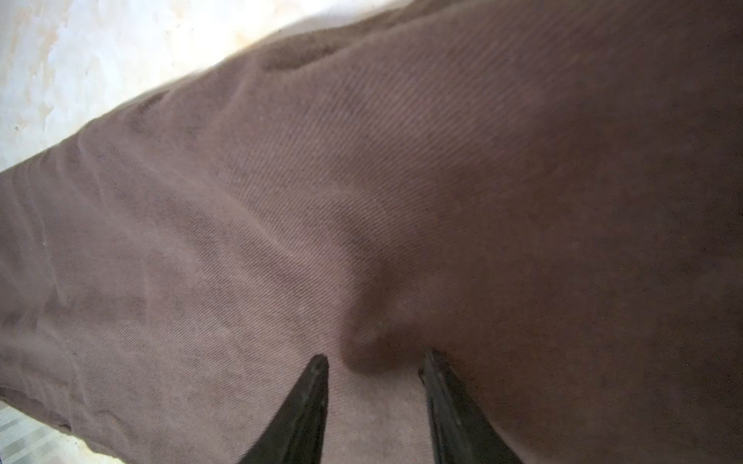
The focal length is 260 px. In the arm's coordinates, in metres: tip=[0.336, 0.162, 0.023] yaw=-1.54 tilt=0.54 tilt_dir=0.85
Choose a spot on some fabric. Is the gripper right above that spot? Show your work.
Fabric: at (460, 178)
Where the gripper would land: (383, 362)
Error right in the picture ≈ 0.027 m
Error up in the picture ≈ 0.067 m
Picture right, in the arm's axes = (cos(yaw), sin(yaw)) = (cos(-1.54), sin(-1.54)) = (0.031, -1.000)
Picture up, in the arm's axes = (-sin(yaw), cos(yaw)) = (1.000, 0.031)
Move = error right × picture right + error up × picture up = 0.027 × (0.031, -1.000) + 0.067 × (1.000, 0.031) = (0.068, -0.025) m
Target = tip + move = (0.336, 0.162) + (0.068, -0.025) = (0.404, 0.137) m
Distance to move = √(0.068² + (-0.025)²) = 0.072 m
Lined up (within 0.02 m)? 0.072 ≥ 0.02, so no
